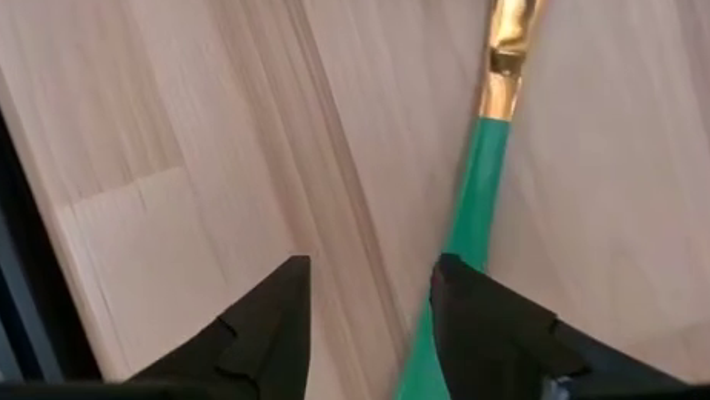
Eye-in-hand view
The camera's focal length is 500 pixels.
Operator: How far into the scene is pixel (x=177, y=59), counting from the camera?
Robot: Somewhere near 14.0 centimetres.
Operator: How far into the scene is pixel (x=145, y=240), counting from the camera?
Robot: Somewhere near 14.7 centimetres.
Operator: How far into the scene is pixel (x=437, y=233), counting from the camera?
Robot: Somewhere near 14.4 centimetres.
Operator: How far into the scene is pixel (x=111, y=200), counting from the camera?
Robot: Somewhere near 14.6 centimetres.
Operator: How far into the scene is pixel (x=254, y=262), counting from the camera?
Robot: Somewhere near 14.7 centimetres.
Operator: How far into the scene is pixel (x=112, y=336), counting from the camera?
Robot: Somewhere near 15.1 centimetres.
